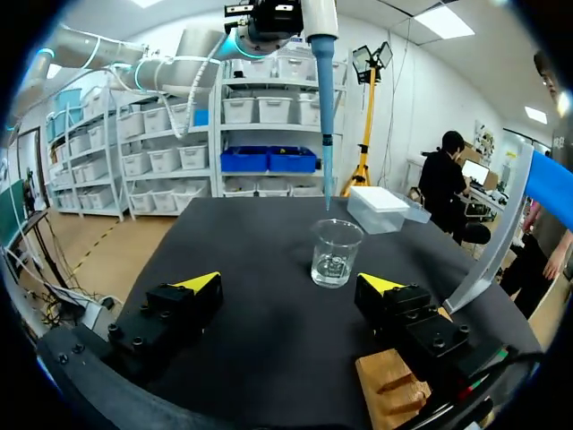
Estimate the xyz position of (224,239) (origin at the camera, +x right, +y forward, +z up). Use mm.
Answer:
(-127, 346, -57)

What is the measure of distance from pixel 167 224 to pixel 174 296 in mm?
2057

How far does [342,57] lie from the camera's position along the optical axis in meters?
1.648

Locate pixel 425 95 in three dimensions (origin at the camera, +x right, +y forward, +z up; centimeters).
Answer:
(201.5, 187.3, 170.1)

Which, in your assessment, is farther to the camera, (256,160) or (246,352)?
(256,160)

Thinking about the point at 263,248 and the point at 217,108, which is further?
the point at 217,108

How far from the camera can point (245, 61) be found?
1265 millimetres

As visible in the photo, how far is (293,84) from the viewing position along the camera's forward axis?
1.381 metres

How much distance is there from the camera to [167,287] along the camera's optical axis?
0.069m

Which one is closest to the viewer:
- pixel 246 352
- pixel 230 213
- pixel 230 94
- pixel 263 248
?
pixel 246 352

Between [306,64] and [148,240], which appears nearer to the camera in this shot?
[306,64]

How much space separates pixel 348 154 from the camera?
2.180m

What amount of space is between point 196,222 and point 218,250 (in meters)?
0.122

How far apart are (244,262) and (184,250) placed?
12.0 cm

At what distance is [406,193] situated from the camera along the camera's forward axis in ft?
7.469

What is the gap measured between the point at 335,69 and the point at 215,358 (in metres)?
1.877

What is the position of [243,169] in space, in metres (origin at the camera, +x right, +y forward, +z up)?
(-0.415, 1.606, 0.353)

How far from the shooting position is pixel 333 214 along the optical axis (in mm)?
460

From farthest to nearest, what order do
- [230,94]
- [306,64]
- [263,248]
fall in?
1. [230,94]
2. [306,64]
3. [263,248]

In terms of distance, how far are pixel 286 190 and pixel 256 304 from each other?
5.746 ft

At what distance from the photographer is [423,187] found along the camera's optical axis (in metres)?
1.310

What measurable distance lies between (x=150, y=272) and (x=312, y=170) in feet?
5.096

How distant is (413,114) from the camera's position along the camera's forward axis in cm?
200.5
